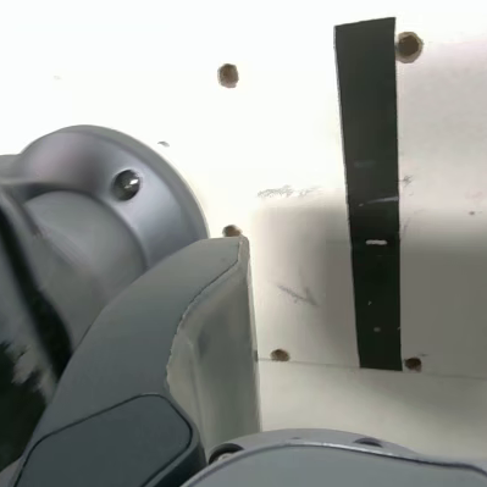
- 3.7cm wide hole, the thin black strip near (x=371, y=200) pass or not
- Yes
- Say the depth of the thin black strip near (x=371, y=200). Use centimeters. Reply in plain English.
- In this image, the depth of the thin black strip near (x=371, y=200) is roughly 18.6cm.
